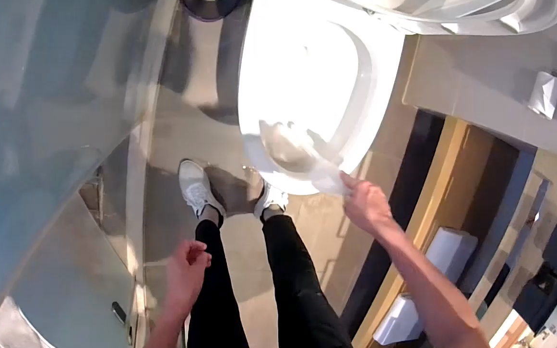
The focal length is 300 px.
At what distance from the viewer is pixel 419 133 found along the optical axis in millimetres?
1174

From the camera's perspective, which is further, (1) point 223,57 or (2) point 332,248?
(2) point 332,248

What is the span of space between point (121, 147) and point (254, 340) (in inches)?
43.08

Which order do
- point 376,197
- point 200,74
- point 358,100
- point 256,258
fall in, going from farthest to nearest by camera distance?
point 256,258 > point 200,74 > point 358,100 > point 376,197

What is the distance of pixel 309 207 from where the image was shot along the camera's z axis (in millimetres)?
1168

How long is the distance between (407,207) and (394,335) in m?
0.57

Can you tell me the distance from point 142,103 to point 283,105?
1.472 ft

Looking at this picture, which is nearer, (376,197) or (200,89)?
(376,197)

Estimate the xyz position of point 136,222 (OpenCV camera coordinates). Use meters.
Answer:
(-0.522, 0.169, 0.985)

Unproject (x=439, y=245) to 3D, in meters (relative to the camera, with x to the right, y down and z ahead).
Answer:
(0.629, 0.267, 1.007)

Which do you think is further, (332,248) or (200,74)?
(332,248)

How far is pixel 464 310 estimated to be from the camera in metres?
0.32

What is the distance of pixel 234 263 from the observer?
48.92 inches

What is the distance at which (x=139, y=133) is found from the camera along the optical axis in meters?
0.88

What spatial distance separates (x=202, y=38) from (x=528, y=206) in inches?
41.87

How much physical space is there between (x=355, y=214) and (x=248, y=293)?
965mm

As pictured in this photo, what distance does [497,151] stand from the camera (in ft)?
3.29

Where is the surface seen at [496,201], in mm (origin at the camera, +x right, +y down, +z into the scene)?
(999, 100, 1080)

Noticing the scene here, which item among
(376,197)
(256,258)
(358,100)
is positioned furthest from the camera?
(256,258)

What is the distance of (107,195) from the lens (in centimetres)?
94.3

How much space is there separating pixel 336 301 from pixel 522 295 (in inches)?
41.32

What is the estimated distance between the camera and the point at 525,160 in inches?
39.53

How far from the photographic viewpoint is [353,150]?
0.70 metres
